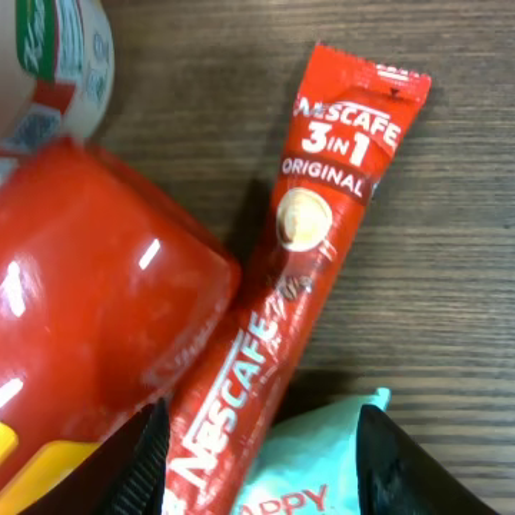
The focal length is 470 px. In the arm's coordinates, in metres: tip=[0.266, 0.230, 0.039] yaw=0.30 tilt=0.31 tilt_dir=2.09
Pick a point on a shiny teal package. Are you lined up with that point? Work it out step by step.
Shiny teal package: pixel (302, 479)
Spot straight below the gripper: (268, 376)
Gap right in the picture ≈ 0.010 m
Gap up in the picture ≈ -0.026 m
Picture right, in the arm's axes = (cos(yaw), sin(yaw)) = (cos(0.30), sin(0.30)) = (0.955, 0.296)
Picture up, in the arm's axes = (-sin(yaw), cos(yaw)) = (-0.296, 0.955)
Move = gap right * picture right + gap up * picture up = 0.010 * (0.955, 0.296) + (-0.026) * (-0.296, 0.955) = (0.017, -0.022) m
New position = tip + move = (0.266, 0.230) + (0.017, -0.022) = (0.283, 0.208) m
Distance to move = sqrt(0.017^2 + (-0.022)^2) = 0.028 m
Lined up (within 0.02 m)? 0.028 >= 0.02, so no
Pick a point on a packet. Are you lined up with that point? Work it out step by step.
Packet: pixel (359, 100)
Spot straight below the gripper: (268, 376)
Gap right in the picture ≈ 0.023 m
Gap up in the picture ≈ 0.072 m
Picture right, in the arm's axes = (cos(yaw), sin(yaw)) = (cos(0.30), sin(0.30)) = (0.955, 0.296)
Picture up, in the arm's axes = (-sin(yaw), cos(yaw)) = (-0.296, 0.955)
Move = gap right * picture right + gap up * picture up = 0.023 * (0.955, 0.296) + 0.072 * (-0.296, 0.955) = (0.001, 0.076) m
New position = tip + move = (0.266, 0.230) + (0.001, 0.076) = (0.267, 0.306) m
Distance to move = sqrt(0.001^2 + 0.076^2) = 0.076 m
Lined up (within 0.02 m)? 0.076 >= 0.02, so no
